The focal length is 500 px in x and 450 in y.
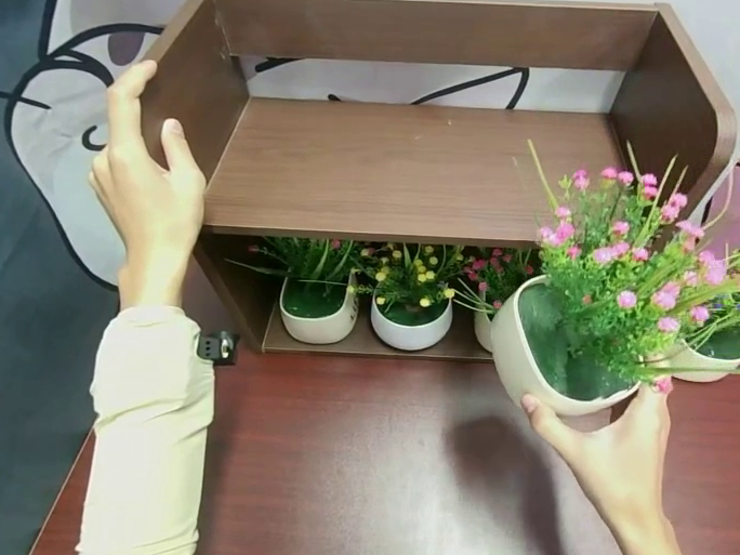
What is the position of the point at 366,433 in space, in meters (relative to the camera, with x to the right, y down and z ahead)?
(-0.002, 0.194, 0.572)

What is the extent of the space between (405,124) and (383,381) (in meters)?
0.33

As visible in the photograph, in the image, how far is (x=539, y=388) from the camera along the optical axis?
332mm

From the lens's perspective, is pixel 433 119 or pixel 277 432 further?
pixel 277 432

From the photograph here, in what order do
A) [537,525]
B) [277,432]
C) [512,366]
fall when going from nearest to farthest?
[512,366] → [537,525] → [277,432]

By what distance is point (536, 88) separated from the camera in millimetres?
509

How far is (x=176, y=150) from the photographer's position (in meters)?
0.38

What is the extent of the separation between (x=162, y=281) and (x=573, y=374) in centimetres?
28.8

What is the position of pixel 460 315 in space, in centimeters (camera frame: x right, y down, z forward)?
(11.1, 5.1, 60.5)

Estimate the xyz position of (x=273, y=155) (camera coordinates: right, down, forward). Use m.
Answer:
(-0.088, -0.126, 0.479)

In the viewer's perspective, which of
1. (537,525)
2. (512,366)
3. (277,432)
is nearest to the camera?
(512,366)

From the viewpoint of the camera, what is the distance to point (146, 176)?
1.130ft

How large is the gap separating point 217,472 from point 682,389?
0.54m

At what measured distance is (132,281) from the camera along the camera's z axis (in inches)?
14.07

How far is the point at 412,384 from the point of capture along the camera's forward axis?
61.3 cm

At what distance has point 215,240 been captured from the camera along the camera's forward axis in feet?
1.58

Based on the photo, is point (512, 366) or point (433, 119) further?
point (433, 119)

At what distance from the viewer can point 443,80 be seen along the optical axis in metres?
0.49

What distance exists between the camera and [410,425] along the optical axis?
57.5 cm

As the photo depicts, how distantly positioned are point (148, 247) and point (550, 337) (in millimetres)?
284

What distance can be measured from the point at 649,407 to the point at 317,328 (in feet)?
1.25

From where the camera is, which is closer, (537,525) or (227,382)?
(537,525)

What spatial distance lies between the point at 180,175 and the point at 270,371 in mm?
337
